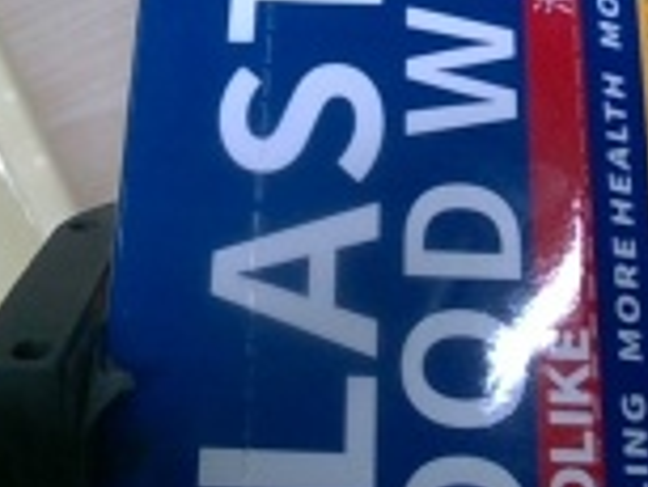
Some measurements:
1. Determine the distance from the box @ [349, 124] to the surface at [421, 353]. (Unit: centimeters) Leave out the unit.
2
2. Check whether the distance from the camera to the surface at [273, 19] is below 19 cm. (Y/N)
Y
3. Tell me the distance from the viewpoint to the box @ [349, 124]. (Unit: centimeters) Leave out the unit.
9
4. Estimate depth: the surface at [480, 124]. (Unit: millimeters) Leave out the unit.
90
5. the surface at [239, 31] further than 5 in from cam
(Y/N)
N
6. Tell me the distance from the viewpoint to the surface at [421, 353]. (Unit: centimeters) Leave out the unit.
8
